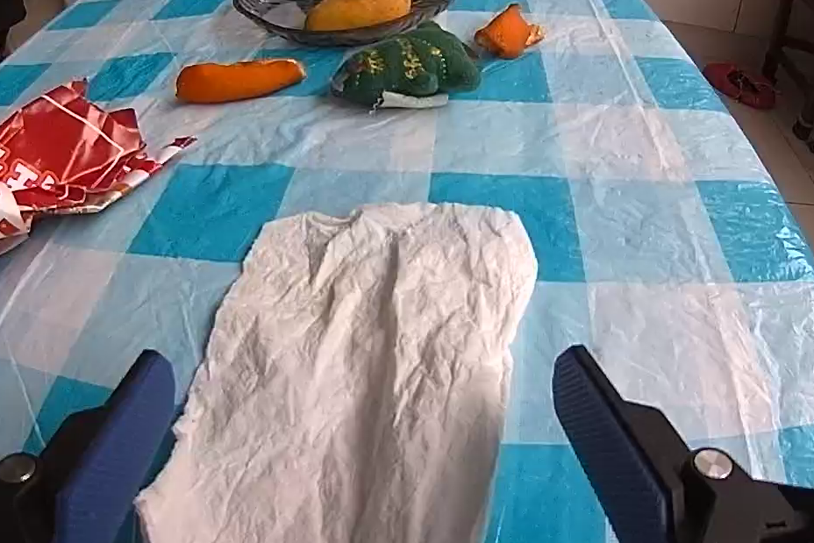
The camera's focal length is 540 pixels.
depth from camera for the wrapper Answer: 185 mm
